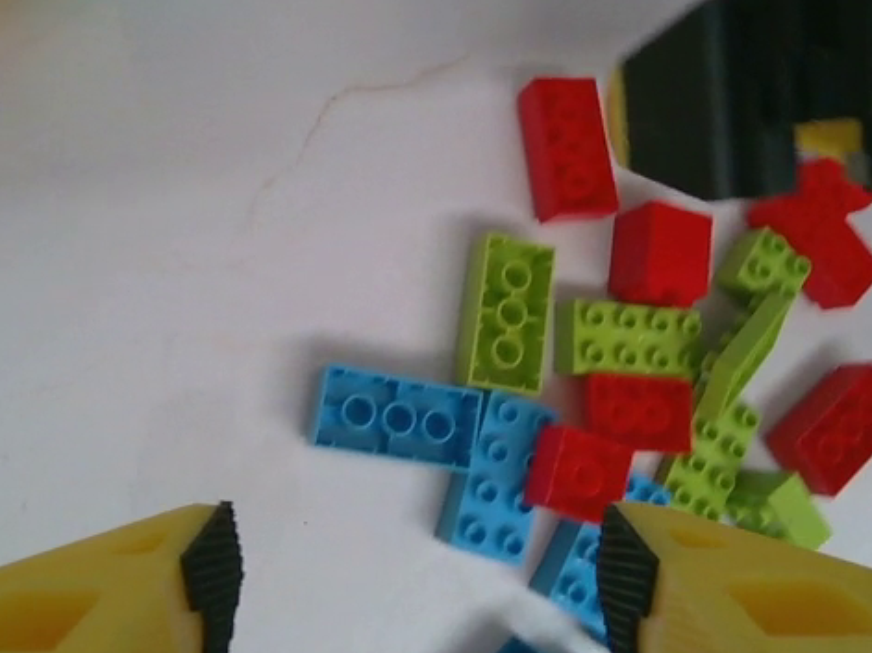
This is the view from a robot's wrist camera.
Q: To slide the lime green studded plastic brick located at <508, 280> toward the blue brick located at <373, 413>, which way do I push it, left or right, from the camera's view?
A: left
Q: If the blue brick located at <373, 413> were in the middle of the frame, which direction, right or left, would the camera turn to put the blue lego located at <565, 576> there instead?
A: right
